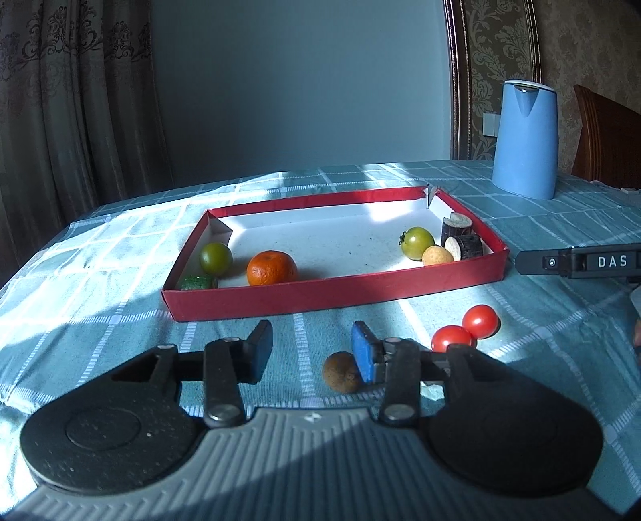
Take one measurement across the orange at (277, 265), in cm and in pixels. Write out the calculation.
Actual span ≈ 4.2 cm
Opposite edges: (247, 269), (295, 264)
Span in pixels = √((295 - 247)² + (269 - 264)²) = 48 px
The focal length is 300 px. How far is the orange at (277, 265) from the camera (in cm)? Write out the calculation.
Distance = focal length × actual span / span in pixels = 300 × 4.2 / 48 = 26.2 cm
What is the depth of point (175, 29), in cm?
93.5
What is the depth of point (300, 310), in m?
0.24
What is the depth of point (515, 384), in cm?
6.2
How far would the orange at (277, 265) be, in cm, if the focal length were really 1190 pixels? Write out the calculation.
Distance = focal length × actual span / span in pixels = 1190 × 4.2 / 48 = 104.1 cm
